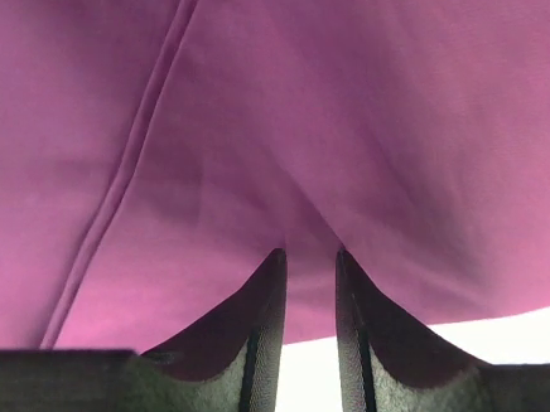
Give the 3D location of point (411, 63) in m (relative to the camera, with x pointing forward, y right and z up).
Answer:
(0.108, 0.031, 0.032)

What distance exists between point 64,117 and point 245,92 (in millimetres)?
43

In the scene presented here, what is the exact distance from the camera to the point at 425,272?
15.5cm

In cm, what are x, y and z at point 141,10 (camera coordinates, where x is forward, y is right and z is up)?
(9.9, -2.6, 3.9)

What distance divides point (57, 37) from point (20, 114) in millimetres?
24

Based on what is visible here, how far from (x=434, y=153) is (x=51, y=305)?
0.136 meters

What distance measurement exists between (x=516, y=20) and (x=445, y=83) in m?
0.020

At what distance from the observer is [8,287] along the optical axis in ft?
0.553

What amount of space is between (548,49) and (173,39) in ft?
0.271

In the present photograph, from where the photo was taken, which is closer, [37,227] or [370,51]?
[370,51]

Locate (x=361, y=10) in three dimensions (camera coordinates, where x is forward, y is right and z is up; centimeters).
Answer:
(10.1, 1.8, 4.1)

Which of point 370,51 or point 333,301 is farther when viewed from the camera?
point 333,301

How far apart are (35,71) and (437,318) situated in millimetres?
143

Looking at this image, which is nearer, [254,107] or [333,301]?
[254,107]

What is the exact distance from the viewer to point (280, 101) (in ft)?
0.387

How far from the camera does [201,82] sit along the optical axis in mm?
114

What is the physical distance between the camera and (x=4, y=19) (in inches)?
3.86

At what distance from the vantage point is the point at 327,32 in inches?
4.16

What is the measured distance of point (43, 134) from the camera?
0.398 feet

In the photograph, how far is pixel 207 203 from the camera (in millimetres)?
140

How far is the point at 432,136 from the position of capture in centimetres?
12.1
